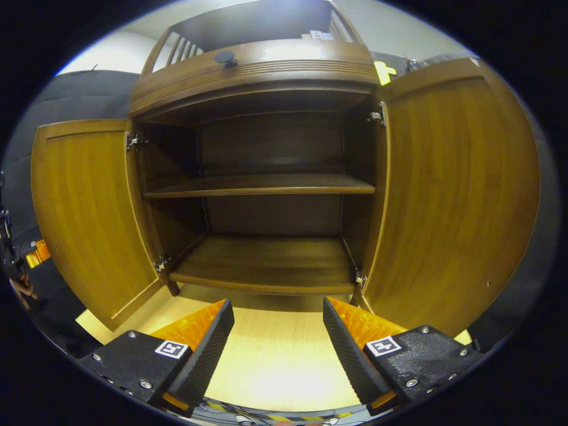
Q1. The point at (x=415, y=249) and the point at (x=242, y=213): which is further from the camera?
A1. The point at (x=242, y=213)

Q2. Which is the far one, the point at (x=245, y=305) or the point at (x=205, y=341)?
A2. The point at (x=245, y=305)

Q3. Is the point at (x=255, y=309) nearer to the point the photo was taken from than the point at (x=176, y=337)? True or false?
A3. False

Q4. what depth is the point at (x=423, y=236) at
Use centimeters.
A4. Roughly 20.4 centimeters

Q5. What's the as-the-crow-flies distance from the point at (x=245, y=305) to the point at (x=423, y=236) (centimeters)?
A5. Roughly 48.4 centimeters

